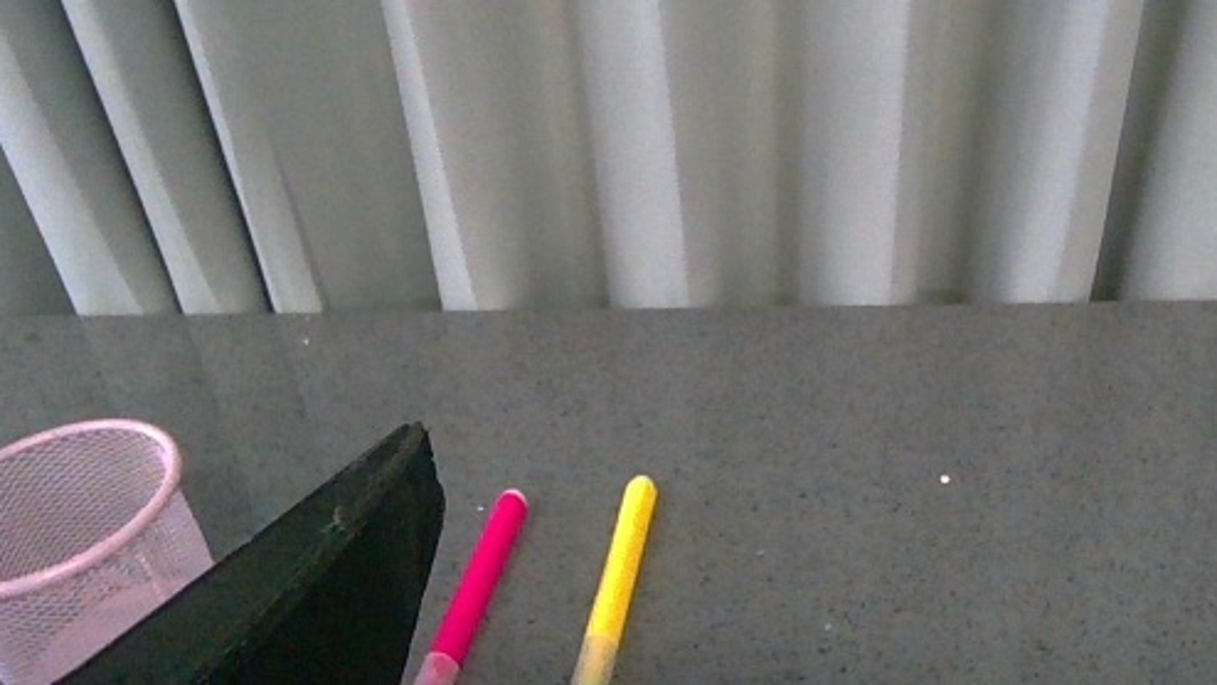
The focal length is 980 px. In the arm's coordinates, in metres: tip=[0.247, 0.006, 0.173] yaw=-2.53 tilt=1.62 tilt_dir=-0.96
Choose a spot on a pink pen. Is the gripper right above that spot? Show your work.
Pink pen: pixel (439, 668)
Going straight down, the gripper lands: below the picture
Gap right in the picture ~ -0.143 m
Gap up in the picture ~ 0.198 m
Picture right, in the arm's axes = (cos(yaw), sin(yaw)) = (cos(-2.53), sin(-2.53)) = (-0.819, -0.574)
Picture up, in the arm's axes = (-sin(yaw), cos(yaw)) = (0.574, -0.819)
Move = gap right * picture right + gap up * picture up = -0.143 * (-0.819, -0.574) + 0.198 * (0.574, -0.819) = (0.231, -0.080) m
New position = tip + move = (0.247, 0.006) + (0.231, -0.080) = (0.478, -0.074) m
Length of the move = sqrt(0.231**2 + (-0.080)**2) = 0.244 m
Lined up (within 0.02 m)? 0.244 >= 0.02, so no
